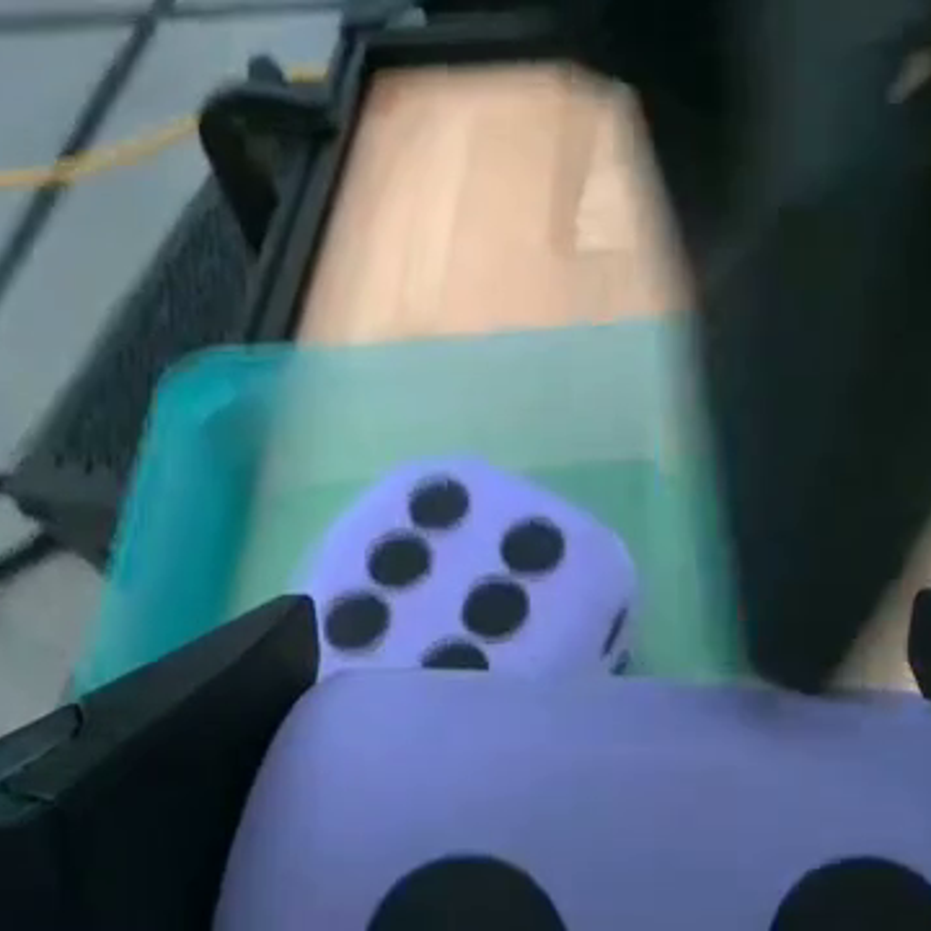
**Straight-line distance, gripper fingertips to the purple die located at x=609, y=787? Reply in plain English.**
The Euclidean distance from the gripper fingertips to the purple die located at x=609, y=787 is 1.7 in.

